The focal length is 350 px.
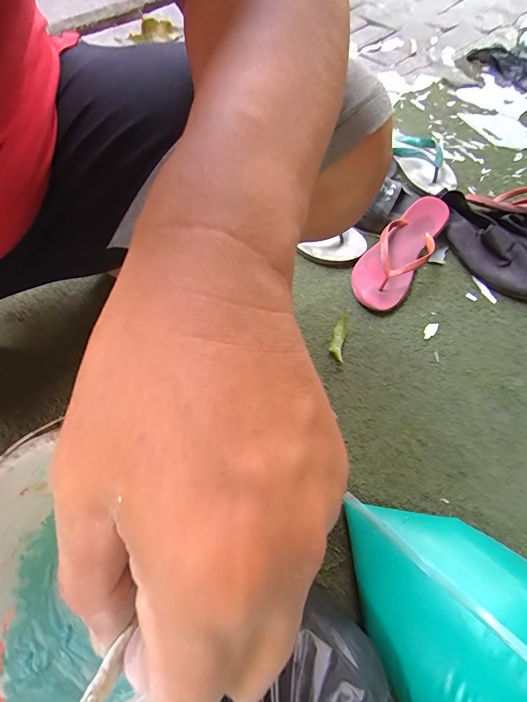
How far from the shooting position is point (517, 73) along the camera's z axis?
4.291 feet

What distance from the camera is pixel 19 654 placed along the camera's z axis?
308 mm

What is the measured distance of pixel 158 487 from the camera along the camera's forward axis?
0.231 ft

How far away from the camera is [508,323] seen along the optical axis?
0.562 m

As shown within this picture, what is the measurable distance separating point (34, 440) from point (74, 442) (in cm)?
28.6

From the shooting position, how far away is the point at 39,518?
36.2cm

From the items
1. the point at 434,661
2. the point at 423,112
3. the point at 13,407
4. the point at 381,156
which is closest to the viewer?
the point at 381,156

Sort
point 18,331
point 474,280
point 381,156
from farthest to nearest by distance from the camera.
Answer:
point 474,280 > point 18,331 > point 381,156

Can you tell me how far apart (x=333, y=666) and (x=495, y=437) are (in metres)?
0.359

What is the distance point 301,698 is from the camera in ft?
0.869

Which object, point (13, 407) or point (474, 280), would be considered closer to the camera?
point (13, 407)

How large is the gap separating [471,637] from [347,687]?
0.121 metres

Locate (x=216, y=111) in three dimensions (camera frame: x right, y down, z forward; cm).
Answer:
(-1.5, -7.7, 11.2)

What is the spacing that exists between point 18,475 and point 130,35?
141.9 cm

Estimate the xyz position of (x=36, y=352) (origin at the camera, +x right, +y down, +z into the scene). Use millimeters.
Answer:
(-353, 2, 539)

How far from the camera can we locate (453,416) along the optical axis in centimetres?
49.2

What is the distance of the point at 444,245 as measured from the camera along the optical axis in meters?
0.650

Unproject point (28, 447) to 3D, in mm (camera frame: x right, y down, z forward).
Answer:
(-213, 88, 314)

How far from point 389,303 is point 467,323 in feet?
0.426

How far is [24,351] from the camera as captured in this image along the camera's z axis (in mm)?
537

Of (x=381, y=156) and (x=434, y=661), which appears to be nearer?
(x=381, y=156)

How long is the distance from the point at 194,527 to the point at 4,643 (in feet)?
1.278

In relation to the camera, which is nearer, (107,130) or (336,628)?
(107,130)
